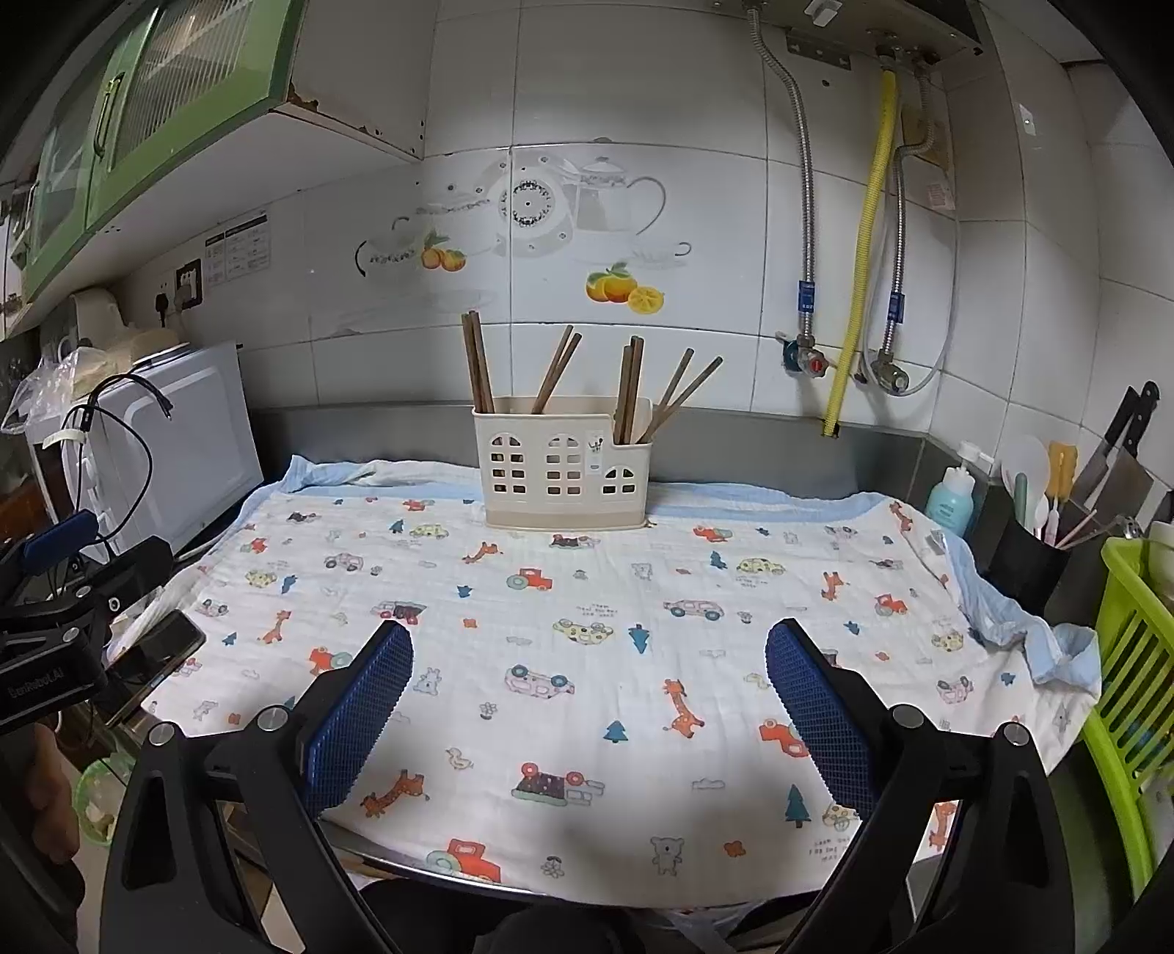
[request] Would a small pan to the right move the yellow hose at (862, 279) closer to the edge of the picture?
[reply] no
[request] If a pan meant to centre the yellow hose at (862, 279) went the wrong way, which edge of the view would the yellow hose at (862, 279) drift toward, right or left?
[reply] right
